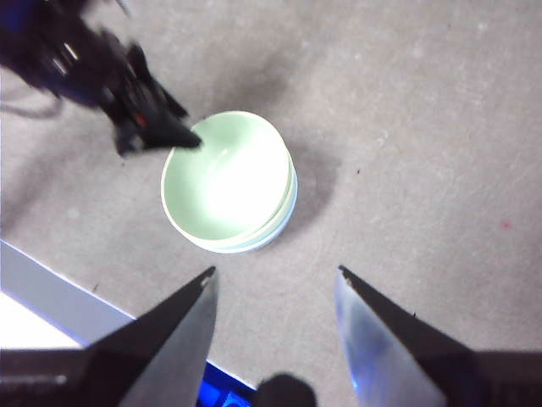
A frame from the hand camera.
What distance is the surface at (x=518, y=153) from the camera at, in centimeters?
41.6 centimeters
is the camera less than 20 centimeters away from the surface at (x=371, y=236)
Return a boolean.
false
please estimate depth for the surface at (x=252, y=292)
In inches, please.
16.1 inches
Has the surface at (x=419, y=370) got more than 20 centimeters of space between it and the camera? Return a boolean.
false
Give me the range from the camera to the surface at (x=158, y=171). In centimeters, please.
48.7 centimeters
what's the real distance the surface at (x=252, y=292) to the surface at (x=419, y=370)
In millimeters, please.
345 millimeters
